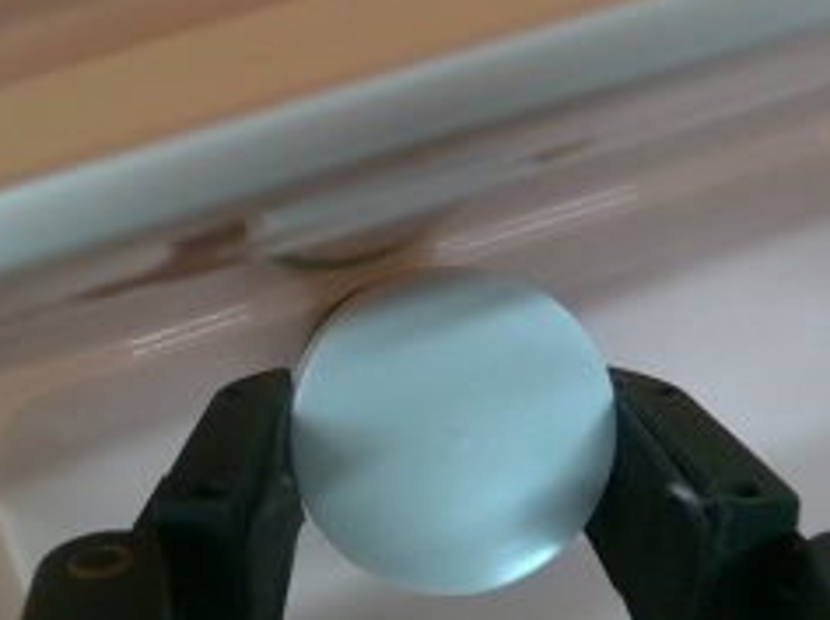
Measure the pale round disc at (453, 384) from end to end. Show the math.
Real span ≈ 3.9 cm
Edge pixels: (453, 271), (453, 593)
Span in pixels = 593 − 271 = 322 px
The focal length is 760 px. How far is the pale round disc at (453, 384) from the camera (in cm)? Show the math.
Distance from the camera = focal length × real span ÷ span in pixels = 760 × 3.9 ÷ 322 = 9.2 cm
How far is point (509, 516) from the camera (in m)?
0.09
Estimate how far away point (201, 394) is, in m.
0.15
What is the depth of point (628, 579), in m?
0.09
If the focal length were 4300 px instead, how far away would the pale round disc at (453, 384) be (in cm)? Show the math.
Distance from the camera = focal length × real span ÷ span in pixels = 4300 × 3.9 ÷ 322 = 52.1 cm
